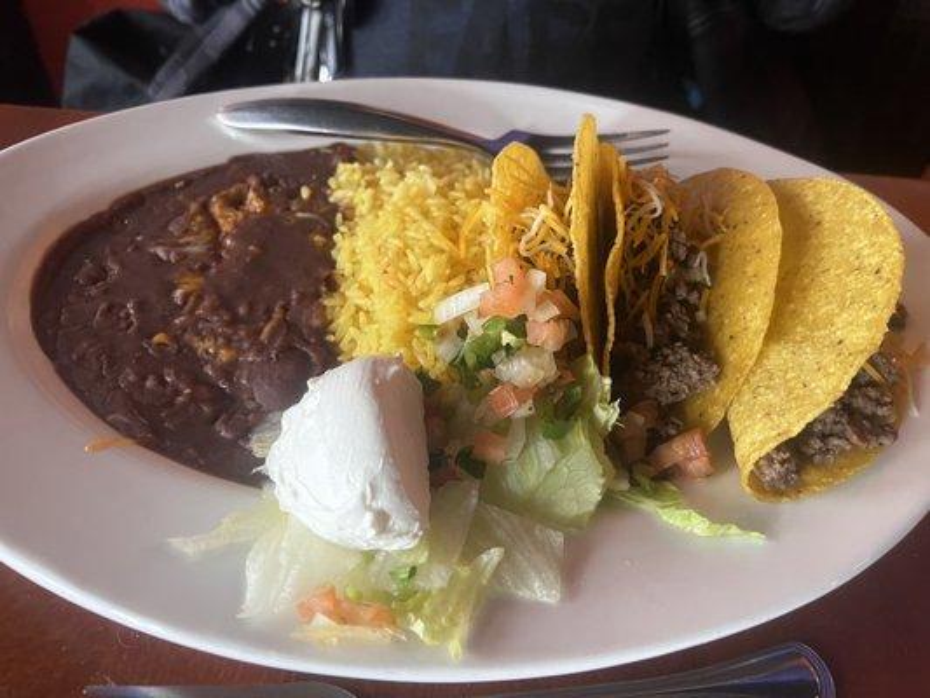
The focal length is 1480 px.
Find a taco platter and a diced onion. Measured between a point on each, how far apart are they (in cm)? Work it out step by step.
Taco platter: at (487, 360), depth ≈ 50.0 cm
Diced onion: at (527, 369), depth ≈ 49.4 cm
Gap across the image ≈ 1.4 cm
Depth gap = 50.0 - 49.4 = 0.6 cm
Straight-line distance = √(gap across the image² + depth gap²) = √(1.4² + 0.6²) = 1.5 cm
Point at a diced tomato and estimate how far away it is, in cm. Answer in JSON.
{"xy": [344, 609], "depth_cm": 44.8}
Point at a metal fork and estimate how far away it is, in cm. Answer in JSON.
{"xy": [419, 130], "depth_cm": 64.8}
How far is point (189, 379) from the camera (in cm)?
54.2
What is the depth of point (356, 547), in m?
0.46
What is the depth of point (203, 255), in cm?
59.7
